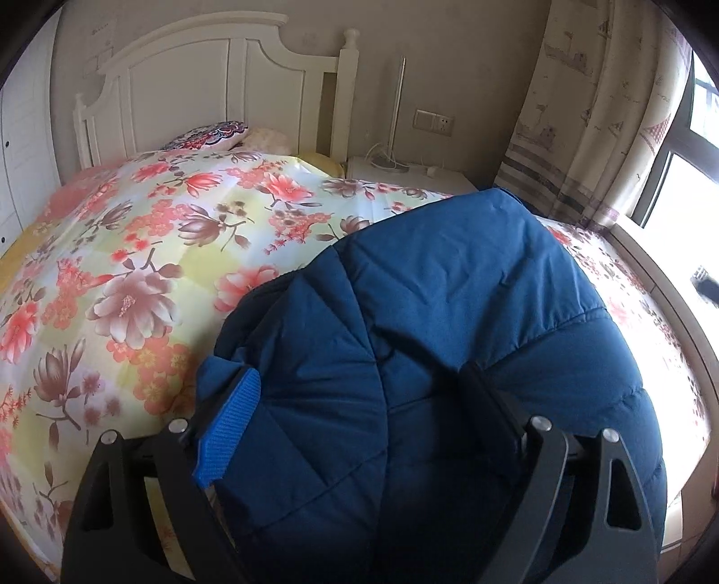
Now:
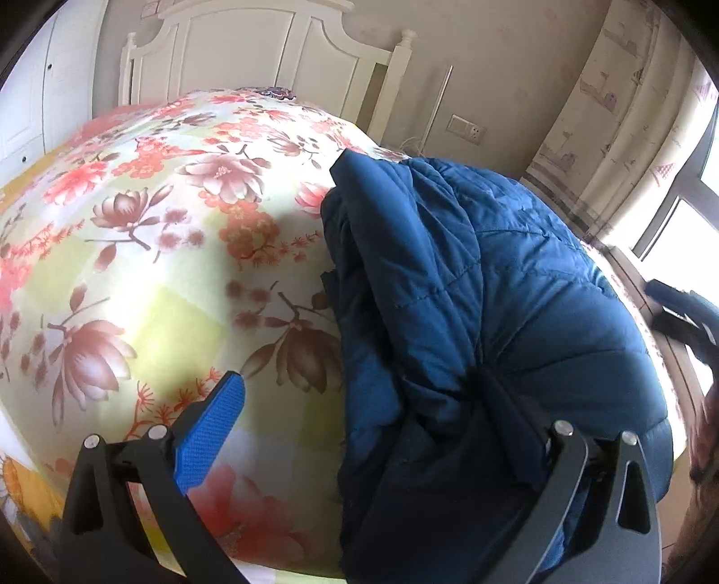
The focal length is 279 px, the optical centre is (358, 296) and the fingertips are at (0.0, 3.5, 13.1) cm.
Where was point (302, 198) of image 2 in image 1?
[222, 300]
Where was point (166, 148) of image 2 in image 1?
[79, 278]
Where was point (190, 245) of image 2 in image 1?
[110, 416]
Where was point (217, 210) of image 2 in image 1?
[127, 364]
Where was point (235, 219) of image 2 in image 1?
[146, 368]
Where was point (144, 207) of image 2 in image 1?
[67, 374]
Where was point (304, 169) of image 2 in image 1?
[224, 256]
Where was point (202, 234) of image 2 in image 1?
[117, 400]
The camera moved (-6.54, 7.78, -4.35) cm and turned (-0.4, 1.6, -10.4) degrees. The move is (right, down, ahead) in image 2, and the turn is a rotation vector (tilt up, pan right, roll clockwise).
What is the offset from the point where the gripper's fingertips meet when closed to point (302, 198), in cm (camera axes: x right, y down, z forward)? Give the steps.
In image 1: (222, 300)
Lens distortion: too large to triangulate
Depth ≈ 25.4 cm
Right of the camera ≈ -5.5 cm
Down from the camera ≈ -9.5 cm
From the fingertips = (right, down, depth) − fingertips = (-5.5, -9.5, 25.4) − (0.0, 3.5, 13.1) = (-5.5, -13.0, 12.3) cm
Between the fingers? no
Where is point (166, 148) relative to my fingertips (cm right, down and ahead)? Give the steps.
In image 1: (79, 278)
Lens distortion: too large to triangulate
Depth ≈ 19.0 cm
Right of the camera ≈ -18.4 cm
Down from the camera ≈ -14.1 cm
From the fingertips = (right, down, depth) − fingertips = (-18.4, -14.1, 19.0) − (0.0, 3.5, 13.1) = (-18.4, -17.6, 5.9) cm
Between the fingers? no
